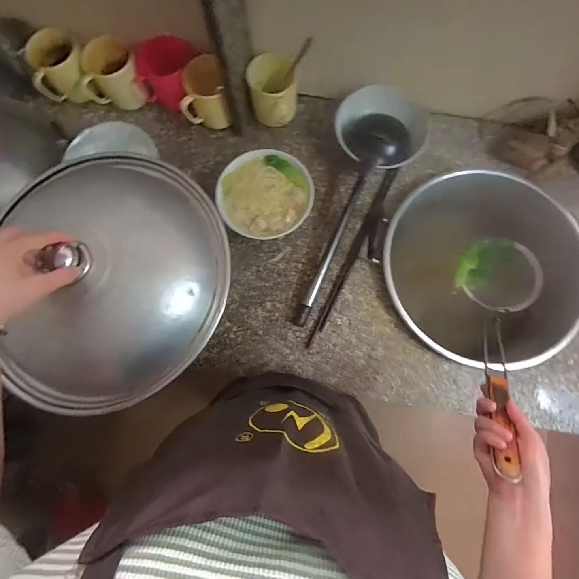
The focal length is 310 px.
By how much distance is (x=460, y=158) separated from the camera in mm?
680

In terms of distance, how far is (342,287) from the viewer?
0.617m

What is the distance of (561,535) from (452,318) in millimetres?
1362

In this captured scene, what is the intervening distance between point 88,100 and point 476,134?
0.846 metres

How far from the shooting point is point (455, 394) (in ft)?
1.918

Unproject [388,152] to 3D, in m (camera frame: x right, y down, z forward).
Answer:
(0.196, -0.273, 0.611)

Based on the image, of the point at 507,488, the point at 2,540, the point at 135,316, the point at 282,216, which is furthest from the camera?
the point at 282,216

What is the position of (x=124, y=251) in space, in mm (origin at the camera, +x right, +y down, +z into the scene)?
(-222, -51, 411)

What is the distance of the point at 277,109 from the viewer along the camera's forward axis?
0.607 metres

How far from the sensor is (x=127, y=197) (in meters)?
0.444

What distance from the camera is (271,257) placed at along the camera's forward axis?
629 mm

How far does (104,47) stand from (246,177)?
0.388 metres

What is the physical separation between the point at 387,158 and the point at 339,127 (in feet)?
0.382

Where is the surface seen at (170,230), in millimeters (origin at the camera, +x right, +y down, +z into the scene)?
(-174, -87, 449)

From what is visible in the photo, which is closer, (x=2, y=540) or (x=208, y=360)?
(x=2, y=540)

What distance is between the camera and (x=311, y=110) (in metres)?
0.703

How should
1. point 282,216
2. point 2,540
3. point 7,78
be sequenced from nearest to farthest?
point 2,540 → point 282,216 → point 7,78

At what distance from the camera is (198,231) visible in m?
0.475

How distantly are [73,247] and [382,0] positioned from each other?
28.25 inches

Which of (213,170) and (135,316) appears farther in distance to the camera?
(213,170)

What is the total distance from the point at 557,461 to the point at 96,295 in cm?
181.9

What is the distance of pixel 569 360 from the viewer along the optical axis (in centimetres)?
58.8
